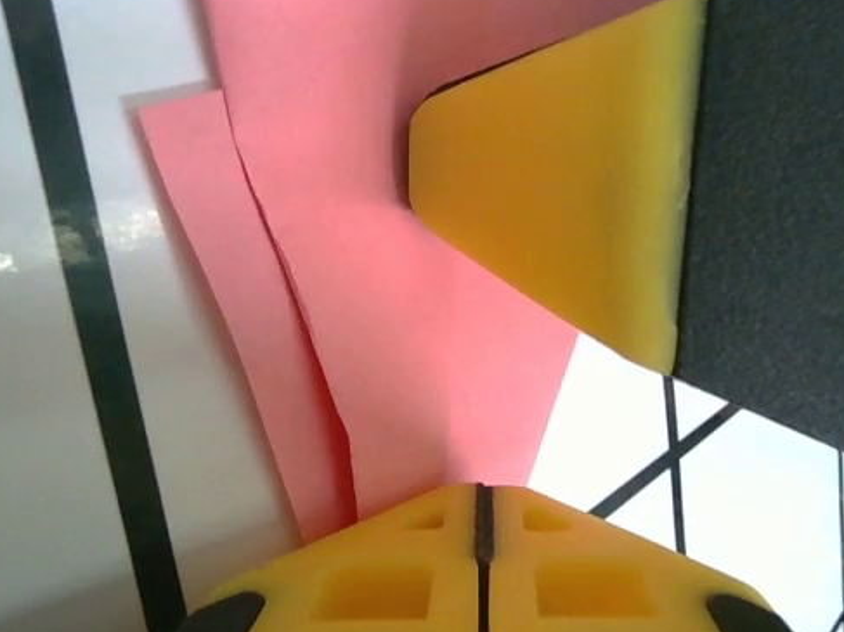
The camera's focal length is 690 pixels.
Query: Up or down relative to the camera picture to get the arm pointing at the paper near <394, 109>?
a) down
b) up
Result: b
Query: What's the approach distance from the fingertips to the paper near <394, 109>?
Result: 19 mm.
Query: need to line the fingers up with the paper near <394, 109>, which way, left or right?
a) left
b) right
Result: a
